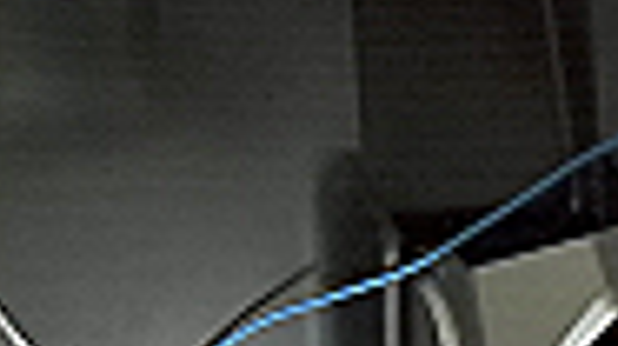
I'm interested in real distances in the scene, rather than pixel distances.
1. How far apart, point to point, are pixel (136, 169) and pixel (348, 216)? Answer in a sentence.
Pixel (136, 169) and pixel (348, 216) sit about 129 mm from each other.
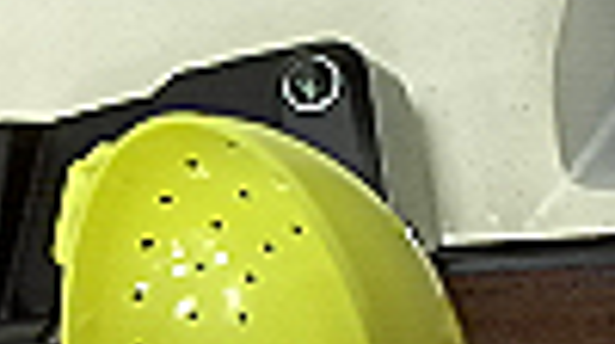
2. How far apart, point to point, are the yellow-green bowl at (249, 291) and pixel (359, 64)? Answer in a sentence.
The yellow-green bowl at (249, 291) and pixel (359, 64) sit about 345 mm from each other.
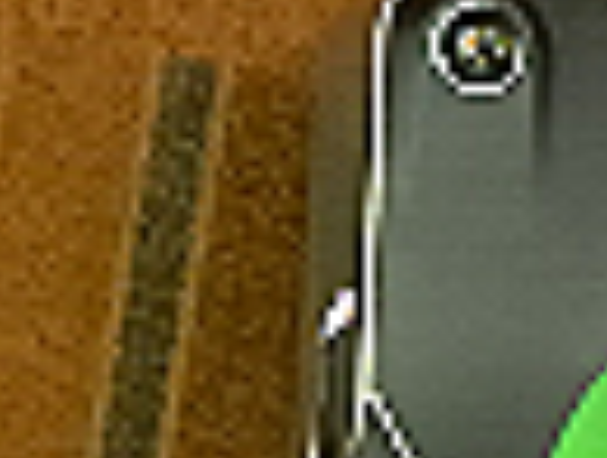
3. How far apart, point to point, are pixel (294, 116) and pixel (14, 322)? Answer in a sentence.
Pixel (294, 116) and pixel (14, 322) sit about 285 mm from each other.
